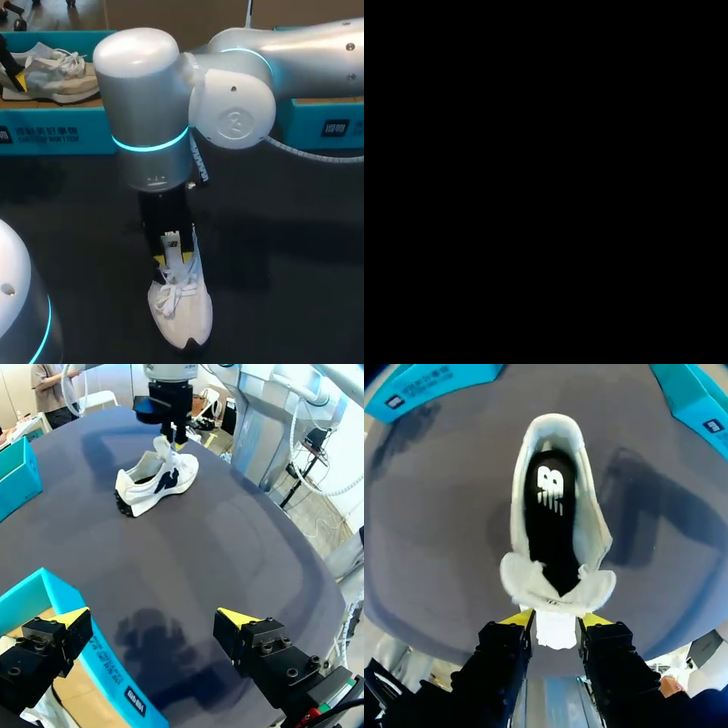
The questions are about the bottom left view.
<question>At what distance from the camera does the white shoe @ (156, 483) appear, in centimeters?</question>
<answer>40.3 centimeters</answer>
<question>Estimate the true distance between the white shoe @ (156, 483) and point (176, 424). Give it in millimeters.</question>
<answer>153 millimeters</answer>
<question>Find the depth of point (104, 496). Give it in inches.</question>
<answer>18.2 inches</answer>
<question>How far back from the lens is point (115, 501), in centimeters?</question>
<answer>45.7 centimeters</answer>
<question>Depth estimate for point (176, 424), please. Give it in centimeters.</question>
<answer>30.4 centimeters</answer>
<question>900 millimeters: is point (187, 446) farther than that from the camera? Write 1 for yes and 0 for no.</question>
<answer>0</answer>
